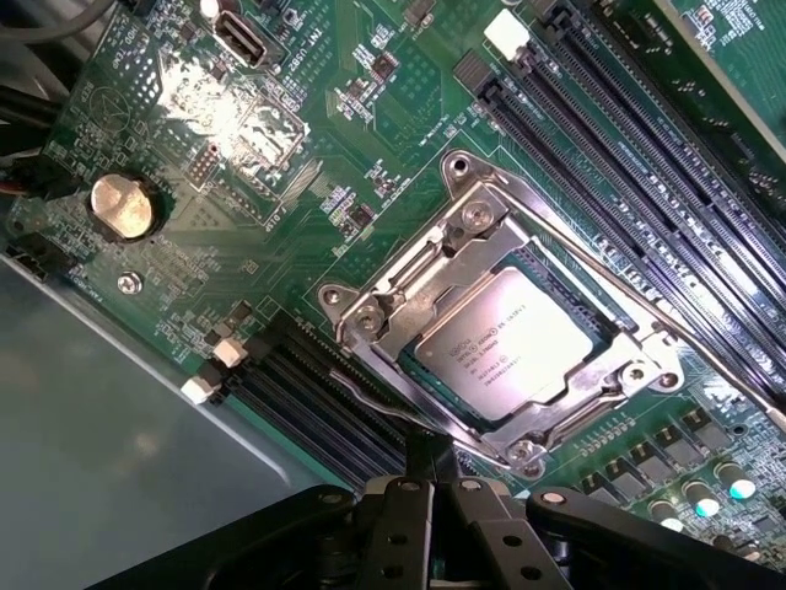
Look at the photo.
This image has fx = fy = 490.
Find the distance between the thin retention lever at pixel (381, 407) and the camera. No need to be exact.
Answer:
0.17m
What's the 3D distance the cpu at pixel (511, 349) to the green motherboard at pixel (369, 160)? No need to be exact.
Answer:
0.07m
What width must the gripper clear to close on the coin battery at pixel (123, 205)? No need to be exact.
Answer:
0.02m
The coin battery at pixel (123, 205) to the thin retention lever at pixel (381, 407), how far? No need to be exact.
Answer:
0.11m
